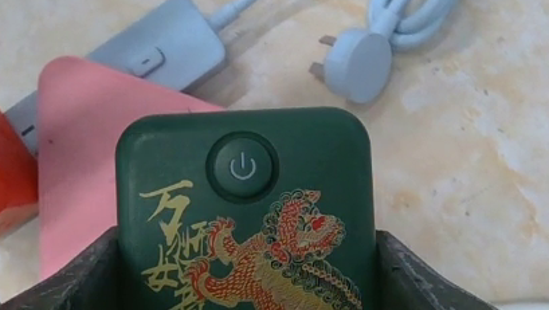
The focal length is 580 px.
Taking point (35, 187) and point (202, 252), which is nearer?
point (202, 252)

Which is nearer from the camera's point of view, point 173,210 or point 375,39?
point 173,210

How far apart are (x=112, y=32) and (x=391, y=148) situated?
0.589 ft

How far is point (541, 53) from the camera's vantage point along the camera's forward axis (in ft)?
1.00

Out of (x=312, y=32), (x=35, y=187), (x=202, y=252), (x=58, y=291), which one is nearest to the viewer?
(x=58, y=291)

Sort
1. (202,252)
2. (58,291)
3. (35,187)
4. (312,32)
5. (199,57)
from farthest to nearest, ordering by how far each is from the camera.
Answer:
1. (312,32)
2. (199,57)
3. (35,187)
4. (202,252)
5. (58,291)

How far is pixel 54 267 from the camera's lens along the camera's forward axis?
268 mm

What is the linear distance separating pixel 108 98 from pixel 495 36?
204 millimetres

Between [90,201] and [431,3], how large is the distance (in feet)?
0.63

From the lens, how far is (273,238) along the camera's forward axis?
121 millimetres

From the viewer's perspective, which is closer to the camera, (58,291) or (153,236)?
(58,291)

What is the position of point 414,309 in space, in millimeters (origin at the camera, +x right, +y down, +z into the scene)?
(24, 26, 99)

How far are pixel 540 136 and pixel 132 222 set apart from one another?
23.9cm

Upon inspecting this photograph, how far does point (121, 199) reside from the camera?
123 millimetres

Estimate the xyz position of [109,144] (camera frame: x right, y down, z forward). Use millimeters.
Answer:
(-77, -5, 271)

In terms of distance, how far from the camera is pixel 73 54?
0.35m

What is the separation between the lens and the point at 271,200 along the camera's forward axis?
0.400ft

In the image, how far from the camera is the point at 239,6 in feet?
1.04

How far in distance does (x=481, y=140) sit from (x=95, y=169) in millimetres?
191

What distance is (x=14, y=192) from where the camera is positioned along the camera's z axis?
24.9cm

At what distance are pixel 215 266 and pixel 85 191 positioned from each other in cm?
16.8

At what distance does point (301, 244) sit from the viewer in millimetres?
122

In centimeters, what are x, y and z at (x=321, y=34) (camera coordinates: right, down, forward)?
(2.6, -6.8, 32.8)
